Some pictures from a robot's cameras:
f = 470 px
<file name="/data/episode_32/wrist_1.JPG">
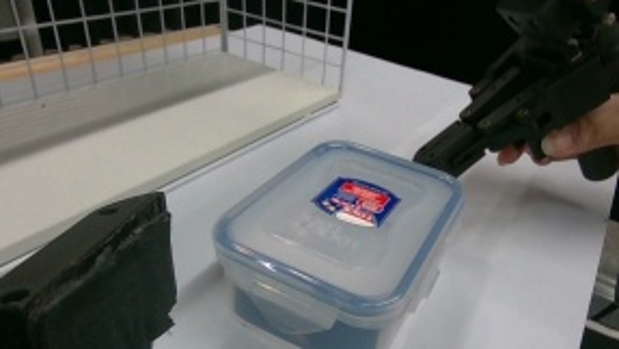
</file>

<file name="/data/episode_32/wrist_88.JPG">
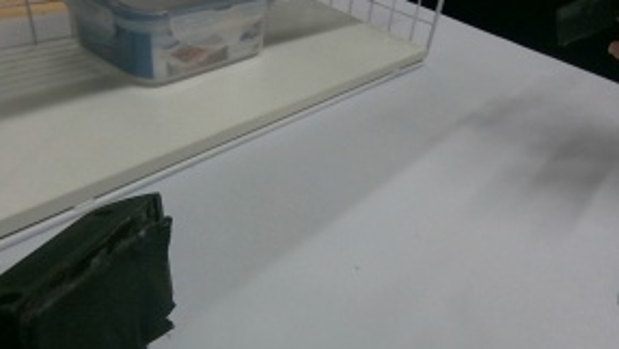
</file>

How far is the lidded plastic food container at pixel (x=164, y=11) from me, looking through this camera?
28.6 centimetres
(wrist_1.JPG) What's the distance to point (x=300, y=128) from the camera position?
41.5 centimetres
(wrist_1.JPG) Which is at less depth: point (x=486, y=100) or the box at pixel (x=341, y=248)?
The box at pixel (x=341, y=248)
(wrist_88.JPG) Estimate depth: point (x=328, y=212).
25.8 centimetres
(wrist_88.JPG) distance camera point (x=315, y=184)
27.7 centimetres
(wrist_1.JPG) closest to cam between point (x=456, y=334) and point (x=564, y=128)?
Point (x=456, y=334)
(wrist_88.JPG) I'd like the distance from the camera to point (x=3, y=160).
23.6 centimetres
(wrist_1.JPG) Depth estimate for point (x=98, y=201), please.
27.9 centimetres
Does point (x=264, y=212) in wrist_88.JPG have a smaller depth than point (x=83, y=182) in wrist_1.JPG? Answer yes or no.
Yes
